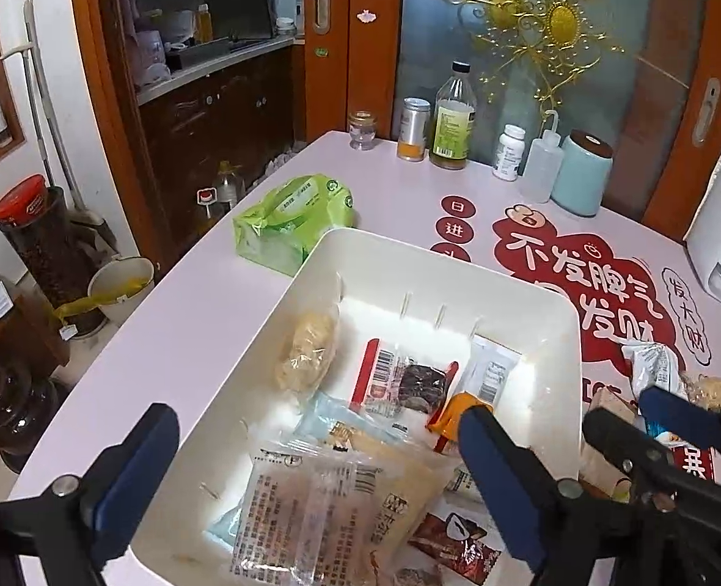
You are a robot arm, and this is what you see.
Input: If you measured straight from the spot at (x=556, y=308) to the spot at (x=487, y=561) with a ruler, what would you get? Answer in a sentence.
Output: Measured point to point, the spot at (x=556, y=308) and the spot at (x=487, y=561) are 22.1 cm apart.
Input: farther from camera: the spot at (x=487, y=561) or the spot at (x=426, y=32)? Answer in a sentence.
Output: Of the spot at (x=487, y=561) and the spot at (x=426, y=32), the camera is farther from the spot at (x=426, y=32).
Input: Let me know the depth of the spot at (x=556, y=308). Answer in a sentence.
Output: The distance between the lens and the spot at (x=556, y=308) is 31.1 cm.
